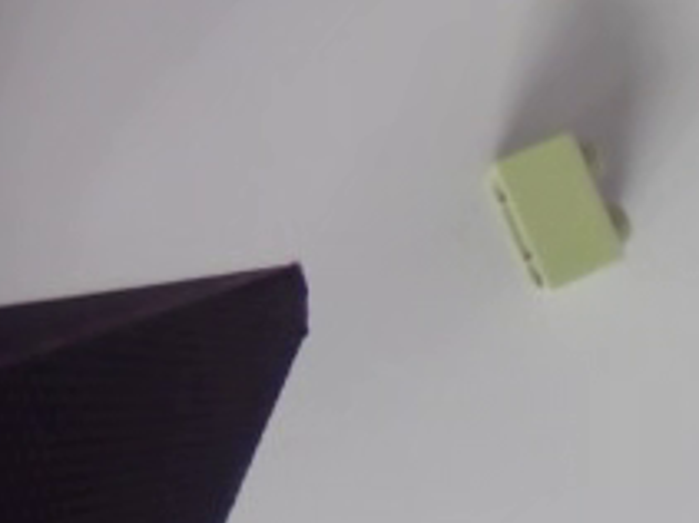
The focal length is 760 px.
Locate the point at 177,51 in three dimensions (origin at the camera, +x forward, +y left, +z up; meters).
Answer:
(0.204, 0.050, 0.056)

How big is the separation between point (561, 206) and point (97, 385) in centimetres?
11.3

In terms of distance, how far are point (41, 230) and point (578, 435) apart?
0.16 m

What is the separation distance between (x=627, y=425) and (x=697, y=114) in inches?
3.41

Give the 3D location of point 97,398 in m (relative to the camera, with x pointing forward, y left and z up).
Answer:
(0.075, 0.027, -0.015)

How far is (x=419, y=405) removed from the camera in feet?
0.64

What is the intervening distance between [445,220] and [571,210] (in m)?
0.04

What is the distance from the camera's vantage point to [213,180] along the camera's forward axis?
202mm

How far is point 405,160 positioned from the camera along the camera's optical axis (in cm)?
19.5

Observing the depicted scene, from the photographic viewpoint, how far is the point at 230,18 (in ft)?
0.66

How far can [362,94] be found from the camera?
0.20m

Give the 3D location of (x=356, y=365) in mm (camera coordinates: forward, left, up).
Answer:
(197, -1, -27)

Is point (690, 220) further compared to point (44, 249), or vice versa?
point (44, 249)

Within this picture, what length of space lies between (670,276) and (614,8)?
0.07 meters

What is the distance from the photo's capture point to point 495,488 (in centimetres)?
19.2

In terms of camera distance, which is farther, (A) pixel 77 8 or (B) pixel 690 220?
(A) pixel 77 8

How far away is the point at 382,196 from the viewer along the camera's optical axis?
0.20 metres

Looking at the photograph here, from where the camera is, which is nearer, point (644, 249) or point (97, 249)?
point (644, 249)

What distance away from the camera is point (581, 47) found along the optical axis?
188mm

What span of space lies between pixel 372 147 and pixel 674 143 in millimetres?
80

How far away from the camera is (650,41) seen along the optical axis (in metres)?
0.18
